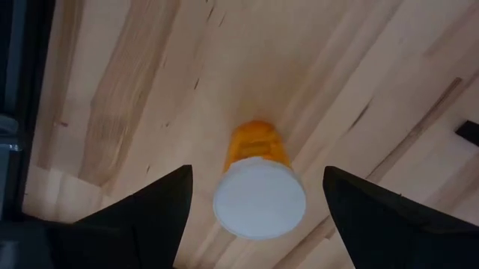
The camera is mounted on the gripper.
**Need to align with the orange bottle: what's my horizontal and vertical correction? Give it in mm. Positive means right and up.**
[-3, -4]

